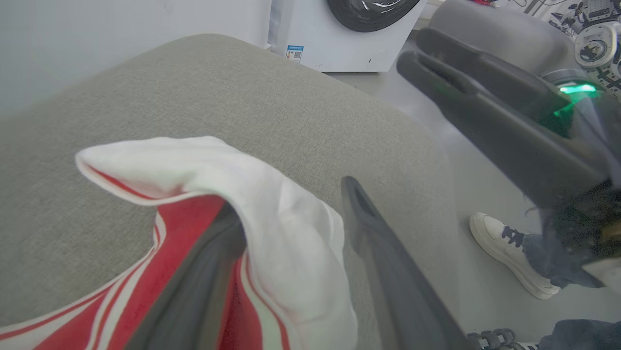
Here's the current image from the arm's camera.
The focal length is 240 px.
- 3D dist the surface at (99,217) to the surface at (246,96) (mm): 208
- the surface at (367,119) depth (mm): 355
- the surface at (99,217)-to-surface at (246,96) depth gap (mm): 145
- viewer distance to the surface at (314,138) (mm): 292
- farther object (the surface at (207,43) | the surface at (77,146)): surface at (207,43)
